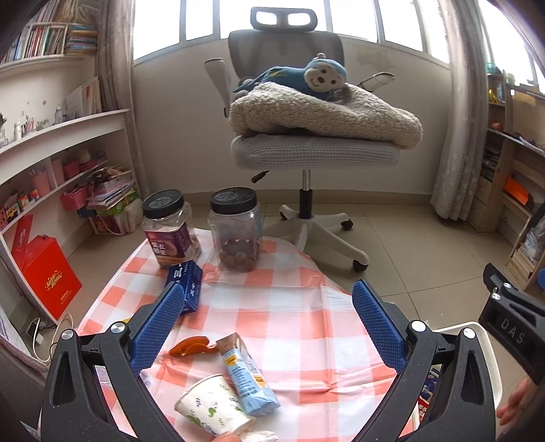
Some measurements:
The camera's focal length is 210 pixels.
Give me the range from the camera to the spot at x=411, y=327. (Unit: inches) 2.4 inches
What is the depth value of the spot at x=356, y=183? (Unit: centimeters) 124.4 centimeters
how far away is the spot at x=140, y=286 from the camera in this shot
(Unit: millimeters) 405 millimeters
